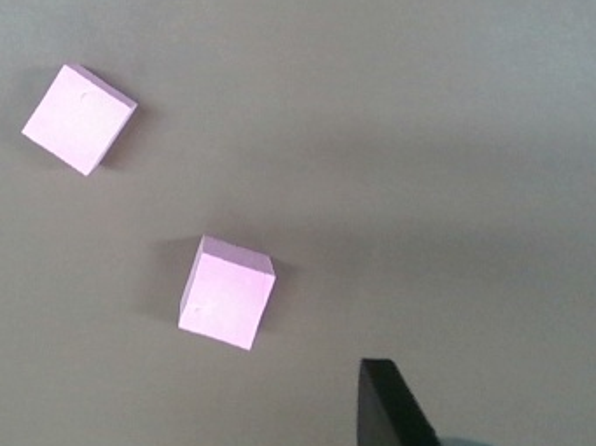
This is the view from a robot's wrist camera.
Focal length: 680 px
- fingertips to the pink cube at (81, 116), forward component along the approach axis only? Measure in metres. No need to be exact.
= 0.36
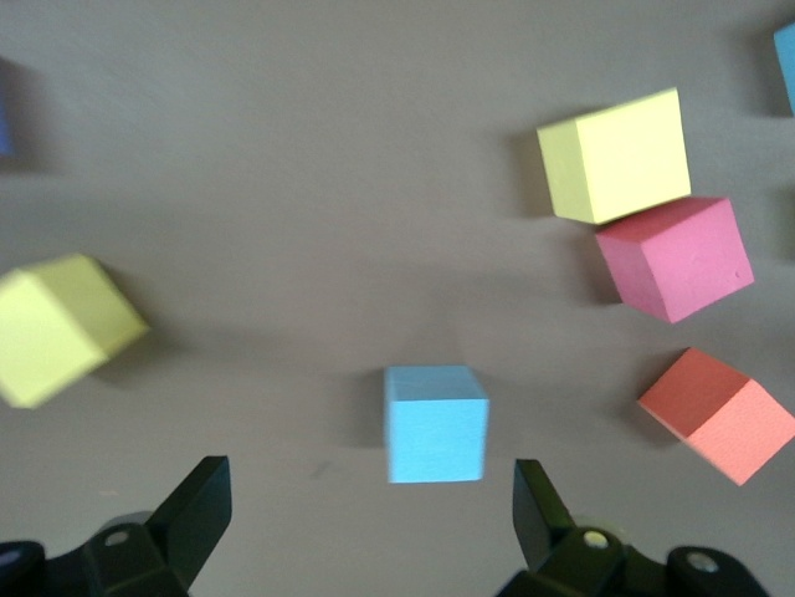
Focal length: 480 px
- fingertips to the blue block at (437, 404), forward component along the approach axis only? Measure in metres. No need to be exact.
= 0.13
